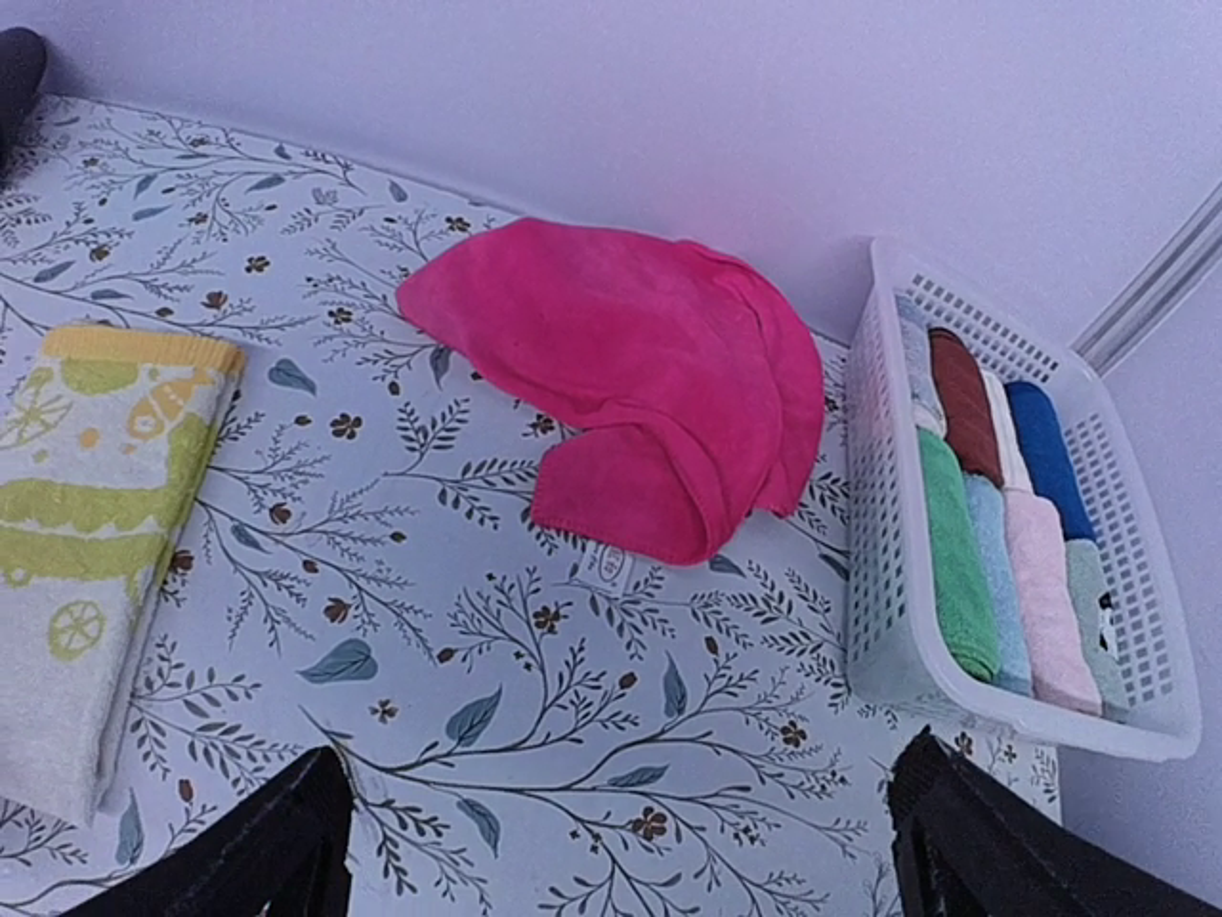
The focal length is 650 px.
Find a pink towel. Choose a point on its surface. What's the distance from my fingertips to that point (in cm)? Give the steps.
Where the fingertips would meet: pixel (622, 787), depth ≈ 9.3 cm
Pink towel: pixel (655, 344), depth ≈ 37.0 cm
Forward = object depth - fingertip depth = 37.0 - 9.3 = 27.7 cm
Right of the fingertips ≈ 2.3 cm
Down from the fingertips ≈ -11.5 cm
Straight-line distance = √(forward² + right² + down²) = √(27.7² + 2.3² + (-11.5)²) = 30.1 cm
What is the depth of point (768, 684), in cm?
31.3
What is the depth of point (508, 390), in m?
0.359
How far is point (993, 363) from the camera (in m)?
0.473
